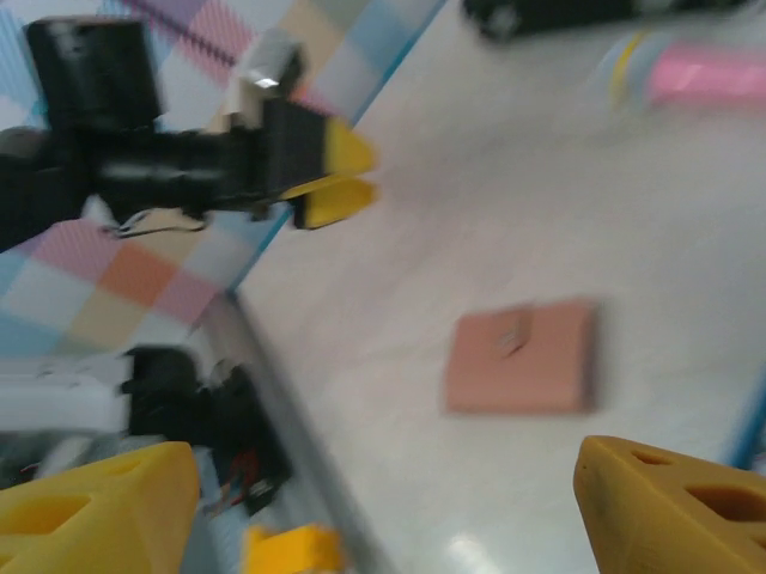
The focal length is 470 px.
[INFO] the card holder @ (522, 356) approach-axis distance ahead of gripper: 20 cm
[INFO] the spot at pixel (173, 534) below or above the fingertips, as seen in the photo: below
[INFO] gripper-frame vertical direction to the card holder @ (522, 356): down
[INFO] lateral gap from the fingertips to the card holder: 10 cm to the right
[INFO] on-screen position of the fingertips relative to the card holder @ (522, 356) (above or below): below
